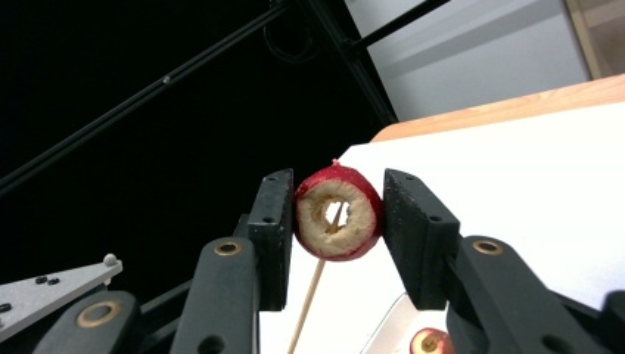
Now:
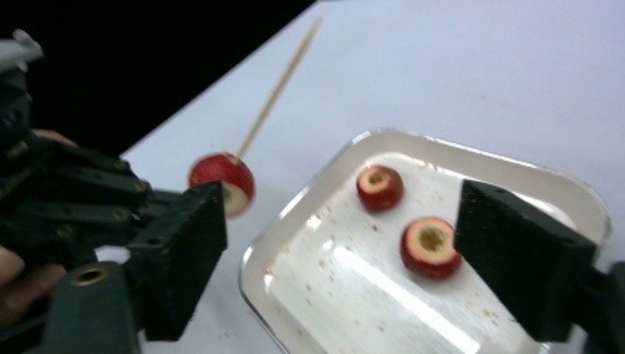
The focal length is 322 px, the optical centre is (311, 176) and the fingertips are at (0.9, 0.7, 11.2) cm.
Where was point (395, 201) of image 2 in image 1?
out of view
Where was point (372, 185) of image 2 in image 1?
[426, 352]
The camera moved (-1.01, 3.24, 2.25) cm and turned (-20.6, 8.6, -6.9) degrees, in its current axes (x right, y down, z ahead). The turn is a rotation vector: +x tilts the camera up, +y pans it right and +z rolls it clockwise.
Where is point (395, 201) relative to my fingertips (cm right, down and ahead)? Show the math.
Same point in image 1: out of view, so can't triangulate
Depth by eye ≈ 19.7 cm
Right of the camera = (x - centre x) * depth / focal length = (395 - 311) * 19.7 / 322 = 5.1 cm
Down from the camera = (y - centre y) * depth / focal length = (201 - 176) * 19.7 / 322 = 1.5 cm
From the fingertips = (right, down, depth) - fingertips = (5.1, 1.5, 19.7) - (0.9, 0.7, 11.2) = (4.2, 0.8, 8.5) cm
Would the fingertips close on that exact spot? no
